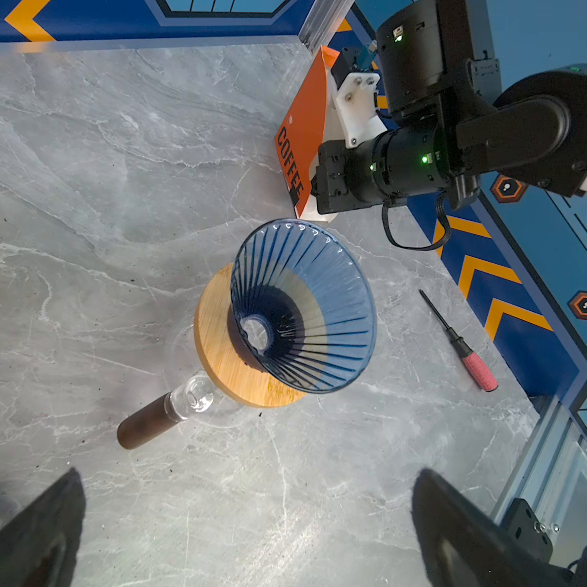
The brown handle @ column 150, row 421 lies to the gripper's left.
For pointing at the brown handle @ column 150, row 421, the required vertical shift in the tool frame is down.
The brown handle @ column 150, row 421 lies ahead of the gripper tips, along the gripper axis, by 11.1 cm.
